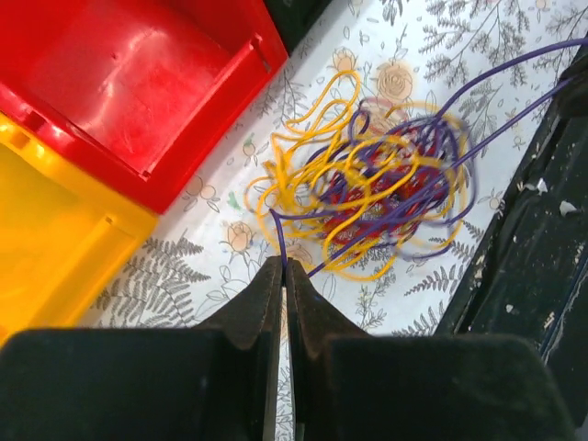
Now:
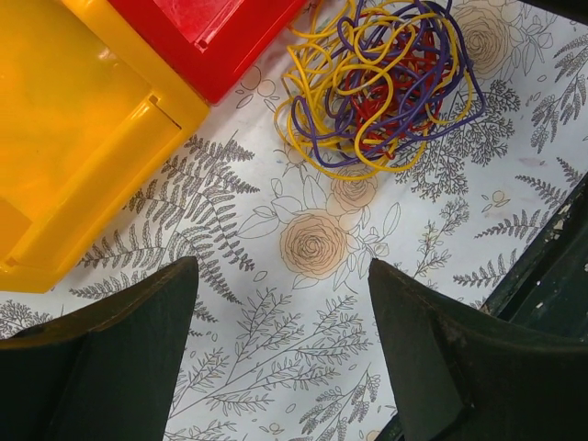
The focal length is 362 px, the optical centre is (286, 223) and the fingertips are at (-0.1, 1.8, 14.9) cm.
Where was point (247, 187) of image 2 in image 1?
[199, 276]
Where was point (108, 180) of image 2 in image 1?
[76, 287]
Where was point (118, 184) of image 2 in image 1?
[85, 287]
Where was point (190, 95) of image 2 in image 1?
[139, 212]
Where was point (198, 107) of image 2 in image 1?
[147, 220]
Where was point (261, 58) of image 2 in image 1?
[202, 168]
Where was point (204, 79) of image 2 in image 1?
[149, 199]
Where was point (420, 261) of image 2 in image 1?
[360, 322]
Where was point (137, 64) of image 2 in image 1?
[92, 198]
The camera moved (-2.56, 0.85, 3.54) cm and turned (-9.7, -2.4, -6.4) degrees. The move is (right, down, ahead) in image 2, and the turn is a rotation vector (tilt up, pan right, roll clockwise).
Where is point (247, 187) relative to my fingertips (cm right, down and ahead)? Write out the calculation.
Match in image 1: (199, 276)
Lens distortion: small
Without the rotation = (199, 276) rotated by (9.7, 2.4, 6.4) degrees = (214, 205)
Disparity in x = 214 - 247 = -33 px
Pixels from centre = 214 - 286 = -72 px
Depth = (focal length * move right - pixels from centre * move ahead) / disparity = (362 * (-2.56) - (-72) * 3.54) / (-33) = (-926.72 - (-254.88)) / (-33) = -671.84 / (-33) = 20.4 cm
Right of the camera = (x - centre x) * depth / focal length = (247 - 286) * 20.4 / 362 = -2.2 cm
Down from the camera = (y - centre y) * depth / focal length = (187 - 223) * 20.4 / 362 = -2.0 cm
From the fingertips = (right, down, depth) - fingertips = (-2.2, -2.0, 20.4) - (-0.1, 1.8, 14.9) = (-2.1, -3.8, 5.5) cm
Between the fingers? no
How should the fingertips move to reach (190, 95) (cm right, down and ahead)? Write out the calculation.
Match in image 1: (139, 212)
Lens distortion: small
Without the rotation = (139, 212) rotated by (9.7, 2.4, 6.4) degrees = (159, 135)
Disparity in y = 135 - 95 = 40 px
Pixels from centre = 135 - 223 = -88 px
Depth = (focal length * move down - pixels from centre * move ahead) / disparity = (362 * 0.85 - (-88) * 3.54) / 40 = (307.7 - (-311.52)) / 40 = 619.22 / 40 = 15.5 cm
Right of the camera = (x - centre x) * depth / focal length = (190 - 286) * 15.5 / 362 = -4.1 cm
Down from the camera = (y - centre y) * depth / focal length = (95 - 223) * 15.5 / 362 = -5.5 cm
From the fingertips = (right, down, depth) - fingertips = (-4.1, -5.5, 15.5) - (-0.1, 1.8, 14.9) = (-4.0, -7.3, 0.6) cm
Between the fingers? no
